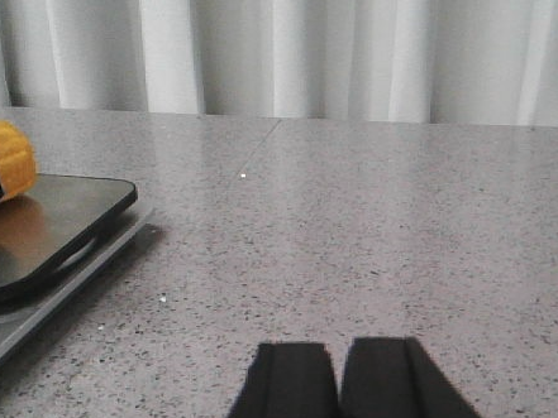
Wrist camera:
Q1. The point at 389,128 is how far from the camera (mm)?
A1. 659

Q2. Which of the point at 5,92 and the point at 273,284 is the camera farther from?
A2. point at 5,92

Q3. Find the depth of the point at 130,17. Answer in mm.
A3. 761

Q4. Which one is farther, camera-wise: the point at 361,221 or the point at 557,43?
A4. point at 557,43

